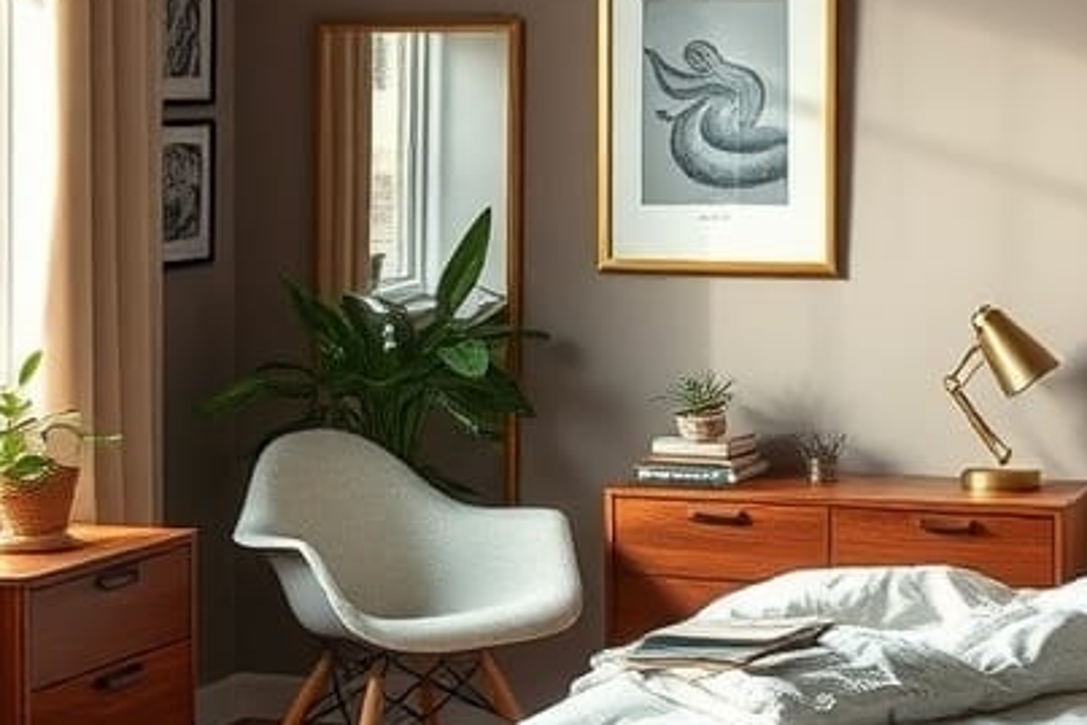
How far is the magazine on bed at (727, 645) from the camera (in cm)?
388.5
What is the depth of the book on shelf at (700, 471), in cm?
574.2
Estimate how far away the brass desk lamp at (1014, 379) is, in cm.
554.7
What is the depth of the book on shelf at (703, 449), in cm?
575.8
